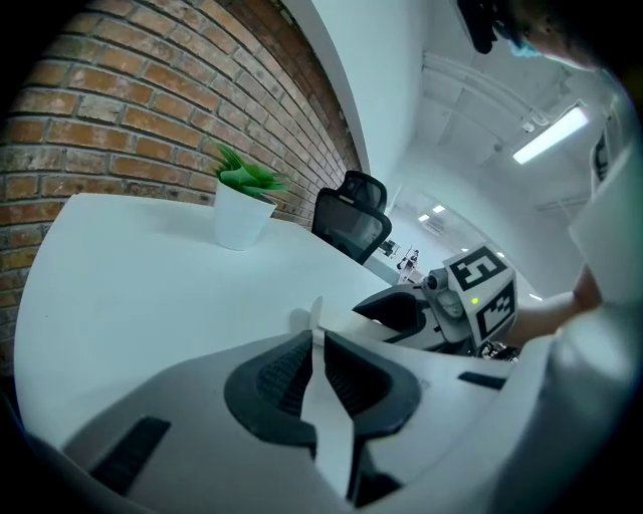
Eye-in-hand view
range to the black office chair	79.4 cm.
